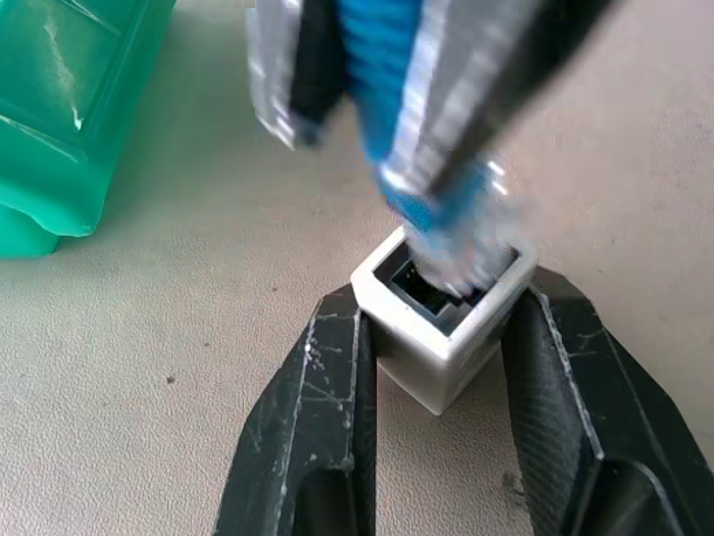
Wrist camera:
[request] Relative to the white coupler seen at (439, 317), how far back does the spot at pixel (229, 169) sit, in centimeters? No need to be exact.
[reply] 5cm.
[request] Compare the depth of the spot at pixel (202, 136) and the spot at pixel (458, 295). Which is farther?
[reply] I think the spot at pixel (202, 136).
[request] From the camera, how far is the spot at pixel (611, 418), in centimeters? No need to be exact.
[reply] Approximately 6cm.
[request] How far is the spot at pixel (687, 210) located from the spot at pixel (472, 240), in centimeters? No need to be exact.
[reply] The distance is about 6cm.
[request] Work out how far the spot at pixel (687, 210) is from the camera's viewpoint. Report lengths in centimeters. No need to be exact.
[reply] The camera is 11cm from the spot at pixel (687, 210).
